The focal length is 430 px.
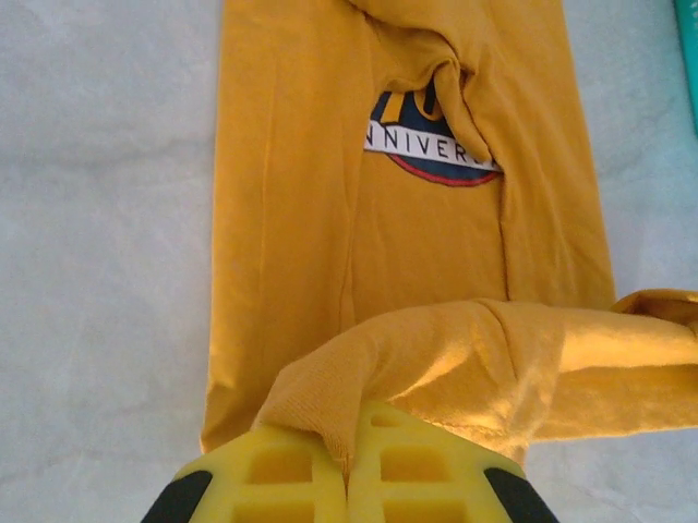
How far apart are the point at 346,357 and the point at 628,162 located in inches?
14.99

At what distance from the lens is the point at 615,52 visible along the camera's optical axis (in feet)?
1.232

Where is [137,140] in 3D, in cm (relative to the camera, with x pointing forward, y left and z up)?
(19.3, 9.3, 5.6)

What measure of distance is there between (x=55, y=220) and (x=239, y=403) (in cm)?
10.8

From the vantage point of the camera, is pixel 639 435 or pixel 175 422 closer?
pixel 175 422

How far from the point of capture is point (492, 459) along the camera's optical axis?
0.066 meters

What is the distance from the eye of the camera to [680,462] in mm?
332

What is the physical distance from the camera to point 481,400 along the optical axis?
11.2 cm

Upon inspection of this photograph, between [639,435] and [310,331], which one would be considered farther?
[639,435]

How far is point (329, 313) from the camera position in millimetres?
211

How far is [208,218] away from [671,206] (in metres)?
0.401

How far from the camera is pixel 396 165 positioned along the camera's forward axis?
25.1 centimetres

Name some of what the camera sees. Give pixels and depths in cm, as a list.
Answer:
- mustard-yellow cotton t-shirt [436,218]: 25.8 cm

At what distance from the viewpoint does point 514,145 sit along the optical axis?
11.55 inches

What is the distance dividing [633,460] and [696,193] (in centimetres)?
26.2

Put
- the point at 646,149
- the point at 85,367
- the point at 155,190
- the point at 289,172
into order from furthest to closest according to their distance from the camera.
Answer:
1. the point at 646,149
2. the point at 289,172
3. the point at 155,190
4. the point at 85,367

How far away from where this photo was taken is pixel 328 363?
83 mm

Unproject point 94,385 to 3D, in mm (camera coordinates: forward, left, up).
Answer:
(172, 101, -50)
